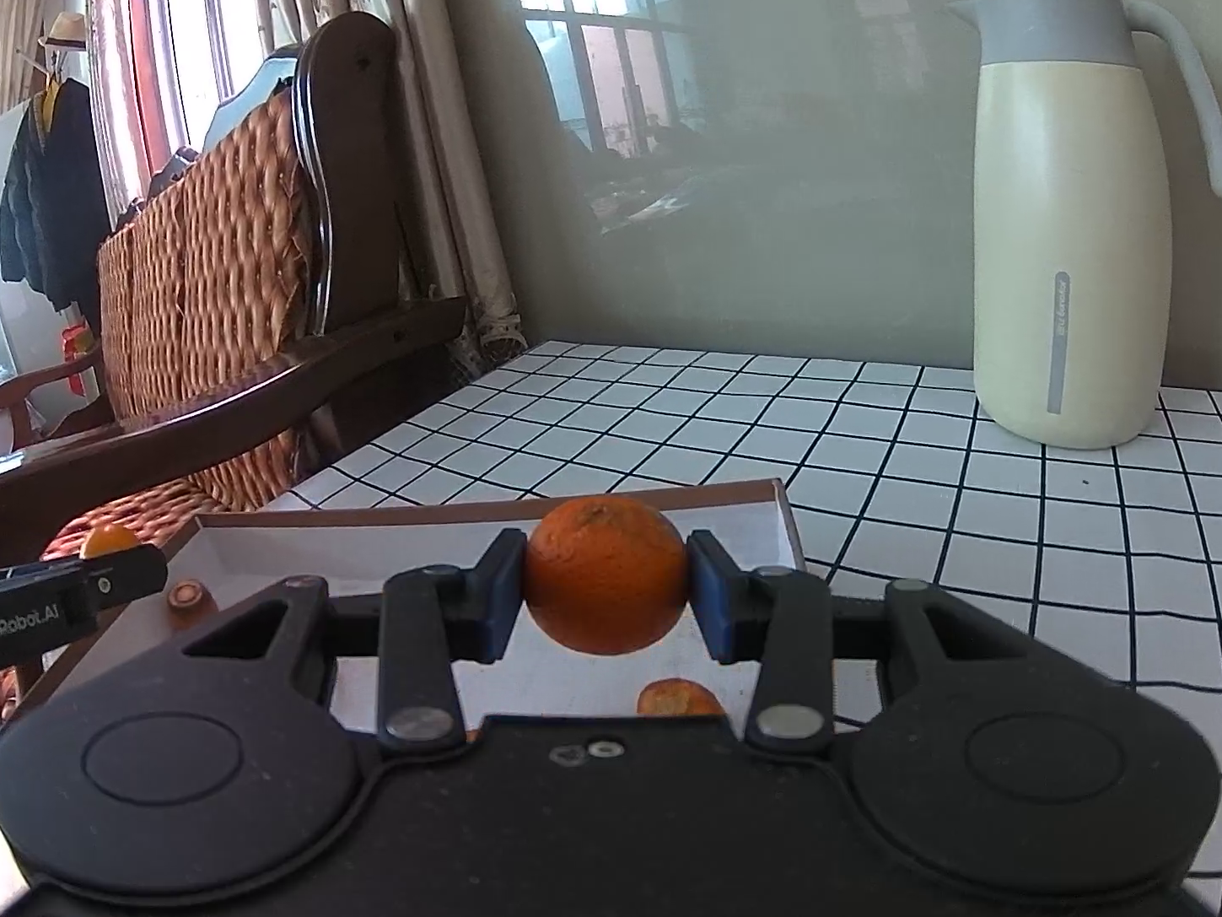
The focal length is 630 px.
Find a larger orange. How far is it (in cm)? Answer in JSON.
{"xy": [605, 566], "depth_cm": 12.0}
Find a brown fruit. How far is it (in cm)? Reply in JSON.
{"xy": [671, 695], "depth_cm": 18.6}
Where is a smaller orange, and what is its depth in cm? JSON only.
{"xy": [104, 539], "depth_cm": 17.4}
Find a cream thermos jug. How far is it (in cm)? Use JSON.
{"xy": [1069, 162], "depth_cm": 23.9}
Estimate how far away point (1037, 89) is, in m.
0.238
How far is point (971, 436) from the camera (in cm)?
33.1
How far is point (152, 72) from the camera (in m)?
1.363
